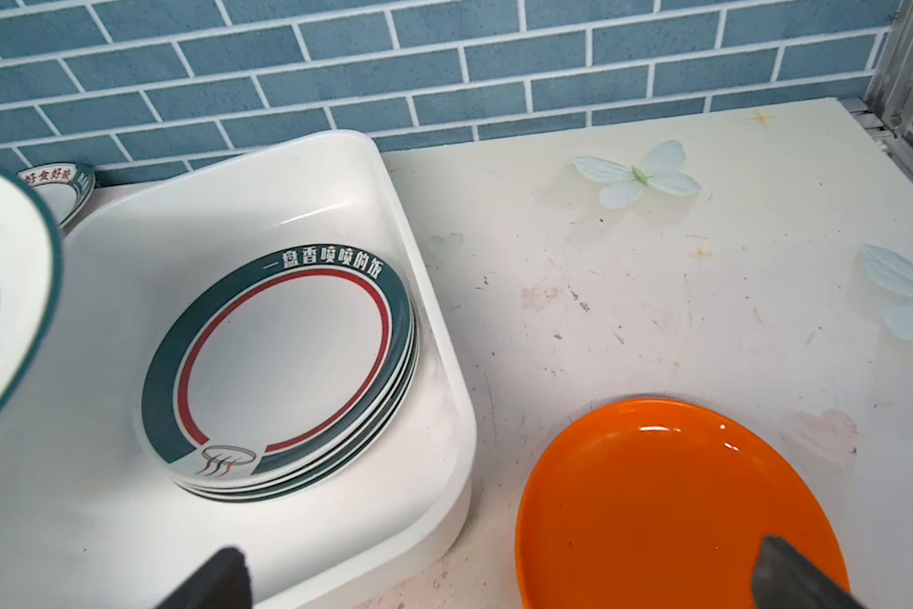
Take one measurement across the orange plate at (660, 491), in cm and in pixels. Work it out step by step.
Actual size ~ 15.2 cm
Edges: (516, 554), (840, 554)
Apparent size = 840 - 516 = 324 px
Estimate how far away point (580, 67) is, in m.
0.52
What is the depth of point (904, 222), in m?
0.40
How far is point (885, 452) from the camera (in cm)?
28.6
